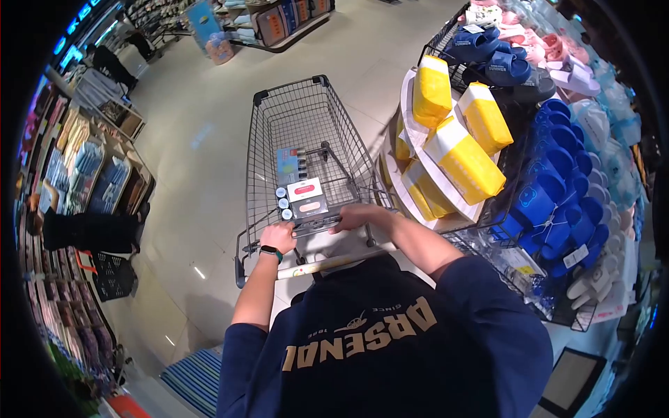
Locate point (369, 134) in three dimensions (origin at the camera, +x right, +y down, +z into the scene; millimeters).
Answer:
(208, -587, 1590)

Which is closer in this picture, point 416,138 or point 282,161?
point 416,138

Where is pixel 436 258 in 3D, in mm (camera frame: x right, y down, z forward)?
(183, 94, 384)

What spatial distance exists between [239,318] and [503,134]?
2.469ft

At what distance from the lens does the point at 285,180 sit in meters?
1.040

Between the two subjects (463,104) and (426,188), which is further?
(426,188)

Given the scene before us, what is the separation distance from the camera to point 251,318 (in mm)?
342

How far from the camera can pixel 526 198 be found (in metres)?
0.346

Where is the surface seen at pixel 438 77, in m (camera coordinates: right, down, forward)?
(0.267, -0.373, 0.472)

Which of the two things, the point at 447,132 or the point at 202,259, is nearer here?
the point at 447,132

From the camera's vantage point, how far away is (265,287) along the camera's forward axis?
421 millimetres

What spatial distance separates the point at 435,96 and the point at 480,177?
23.5 cm

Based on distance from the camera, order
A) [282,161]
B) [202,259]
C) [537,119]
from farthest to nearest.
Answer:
[202,259] → [282,161] → [537,119]

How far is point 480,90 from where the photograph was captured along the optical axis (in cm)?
45.6

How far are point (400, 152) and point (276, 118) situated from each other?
67.7cm

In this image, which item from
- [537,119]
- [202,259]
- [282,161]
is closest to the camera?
[537,119]

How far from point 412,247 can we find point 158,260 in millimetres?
1955

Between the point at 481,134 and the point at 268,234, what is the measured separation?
64.6cm

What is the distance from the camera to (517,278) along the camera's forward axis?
642mm

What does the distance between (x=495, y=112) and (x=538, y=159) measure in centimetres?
18.4

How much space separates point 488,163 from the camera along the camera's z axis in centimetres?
41.8

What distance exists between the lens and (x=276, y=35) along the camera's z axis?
5.147 ft

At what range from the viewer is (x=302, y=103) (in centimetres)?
99.4
